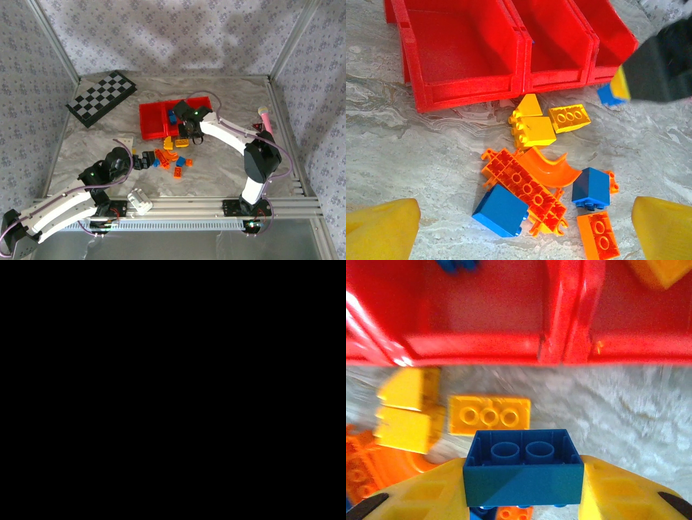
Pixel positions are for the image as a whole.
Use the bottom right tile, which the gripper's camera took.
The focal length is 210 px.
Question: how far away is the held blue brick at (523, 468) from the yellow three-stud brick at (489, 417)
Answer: around 9.5 cm

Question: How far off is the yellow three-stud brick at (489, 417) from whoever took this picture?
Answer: around 16.9 cm

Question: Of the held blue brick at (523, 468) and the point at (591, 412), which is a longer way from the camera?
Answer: the point at (591, 412)

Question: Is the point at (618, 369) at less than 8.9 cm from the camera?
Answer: no

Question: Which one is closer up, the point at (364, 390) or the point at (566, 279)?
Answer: the point at (566, 279)

